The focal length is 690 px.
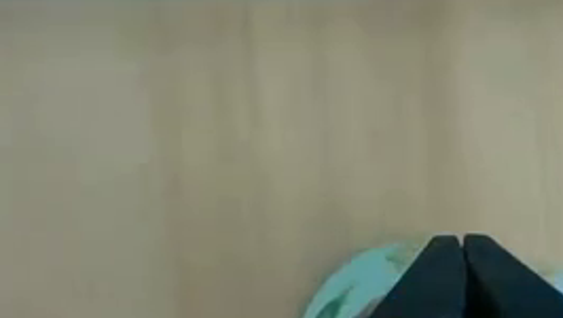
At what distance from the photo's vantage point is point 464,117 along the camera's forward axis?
0.190m

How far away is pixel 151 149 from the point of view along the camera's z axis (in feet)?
0.536

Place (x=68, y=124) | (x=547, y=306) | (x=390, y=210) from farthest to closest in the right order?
(x=390, y=210), (x=68, y=124), (x=547, y=306)

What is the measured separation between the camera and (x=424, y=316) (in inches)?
2.94

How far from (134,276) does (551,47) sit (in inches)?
5.33

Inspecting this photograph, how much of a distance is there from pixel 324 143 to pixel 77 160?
5.8cm

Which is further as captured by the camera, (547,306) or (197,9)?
(197,9)

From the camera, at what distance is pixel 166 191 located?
16.4 centimetres

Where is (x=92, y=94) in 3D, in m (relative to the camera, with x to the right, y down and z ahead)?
(-0.041, -0.014, 0.160)

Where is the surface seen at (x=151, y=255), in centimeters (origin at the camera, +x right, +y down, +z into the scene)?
(-2.9, 2.2, 16.3)

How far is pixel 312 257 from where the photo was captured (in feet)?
0.573

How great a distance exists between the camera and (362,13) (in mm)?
181

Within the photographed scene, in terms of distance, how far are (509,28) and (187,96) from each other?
0.096m

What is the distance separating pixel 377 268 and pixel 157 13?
0.083 meters

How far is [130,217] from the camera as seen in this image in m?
0.162

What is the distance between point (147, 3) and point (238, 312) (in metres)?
0.076

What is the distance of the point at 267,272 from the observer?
0.171 meters

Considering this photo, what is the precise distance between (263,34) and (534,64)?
84 mm

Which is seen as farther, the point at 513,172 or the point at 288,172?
the point at 513,172

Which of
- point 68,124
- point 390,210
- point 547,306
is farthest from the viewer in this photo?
point 390,210

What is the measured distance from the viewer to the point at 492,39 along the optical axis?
19.3 centimetres

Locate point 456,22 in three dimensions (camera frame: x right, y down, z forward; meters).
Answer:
(0.050, -0.039, 0.190)
